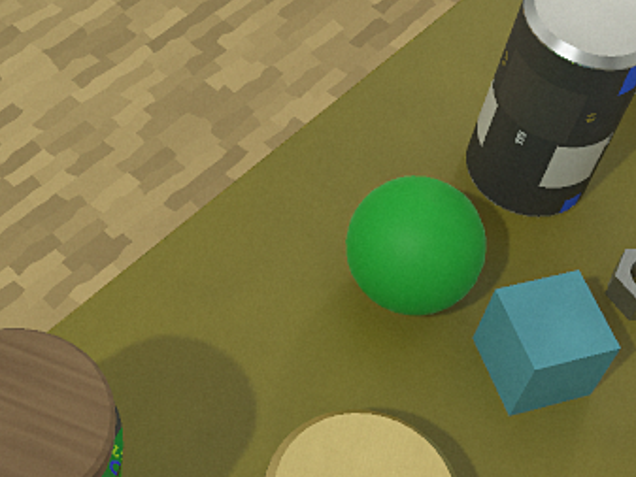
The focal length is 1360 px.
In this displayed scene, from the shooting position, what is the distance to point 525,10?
2.052 feet

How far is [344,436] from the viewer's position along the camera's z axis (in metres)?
0.579

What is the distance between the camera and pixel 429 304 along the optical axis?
627 mm

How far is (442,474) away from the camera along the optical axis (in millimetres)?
576

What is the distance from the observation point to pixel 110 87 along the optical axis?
1.678 meters

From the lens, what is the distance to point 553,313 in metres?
0.621

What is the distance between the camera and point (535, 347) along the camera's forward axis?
609 millimetres

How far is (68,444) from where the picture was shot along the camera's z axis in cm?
46.5

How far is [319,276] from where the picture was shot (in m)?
0.668
